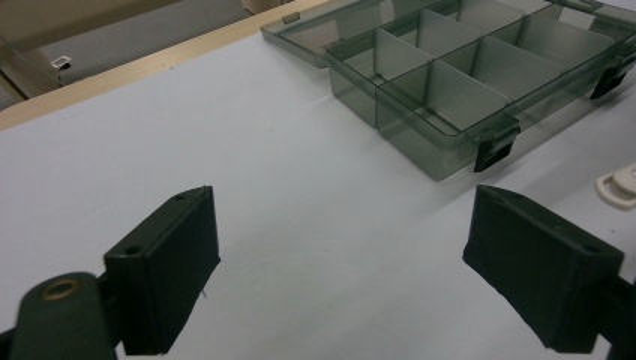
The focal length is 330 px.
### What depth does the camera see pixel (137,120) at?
about 29.0 centimetres

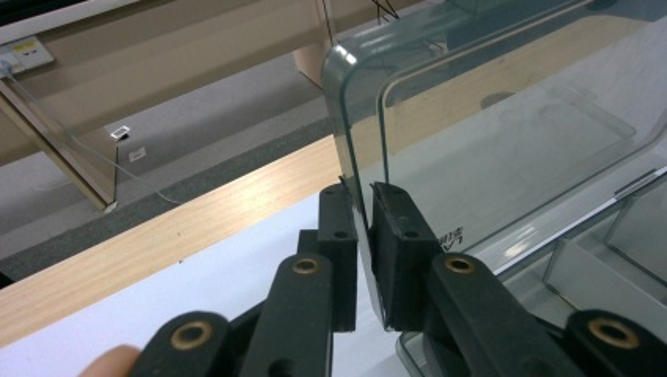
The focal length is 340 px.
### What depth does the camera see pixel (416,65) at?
about 8.9 centimetres

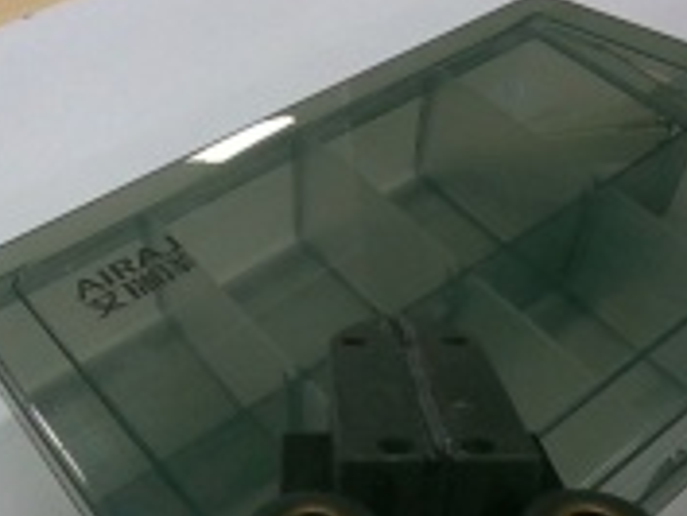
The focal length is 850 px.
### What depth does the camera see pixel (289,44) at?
about 33.8 centimetres

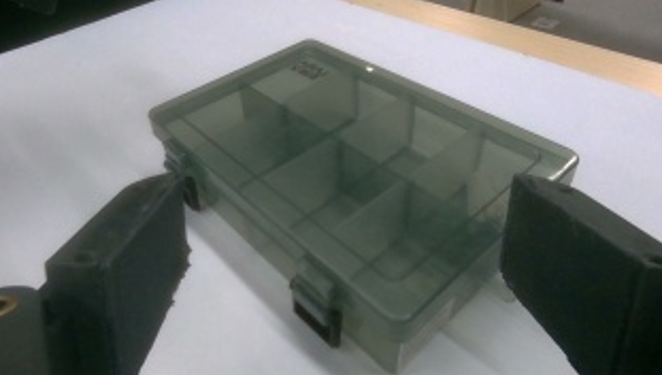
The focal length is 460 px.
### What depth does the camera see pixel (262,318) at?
about 21.9 centimetres

